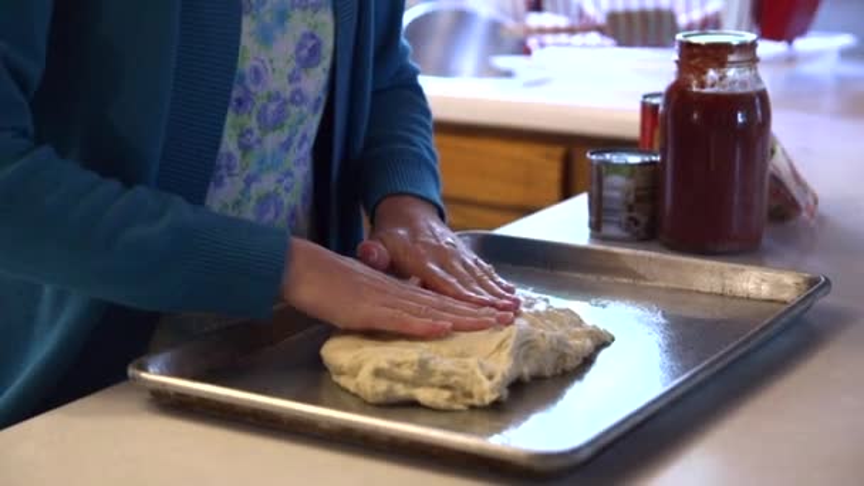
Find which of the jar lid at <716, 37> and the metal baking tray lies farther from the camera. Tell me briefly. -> That would be the jar lid.
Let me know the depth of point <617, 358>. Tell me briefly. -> Close to 146 centimetres.
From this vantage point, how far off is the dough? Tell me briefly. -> Approximately 140 centimetres.
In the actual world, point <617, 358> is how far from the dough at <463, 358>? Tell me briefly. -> My estimate is 13 centimetres.
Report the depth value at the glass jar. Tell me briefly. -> Close to 171 centimetres.
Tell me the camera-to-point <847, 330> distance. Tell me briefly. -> Looks like 156 centimetres.
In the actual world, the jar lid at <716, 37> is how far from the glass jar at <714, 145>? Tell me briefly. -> Just about 9 centimetres.
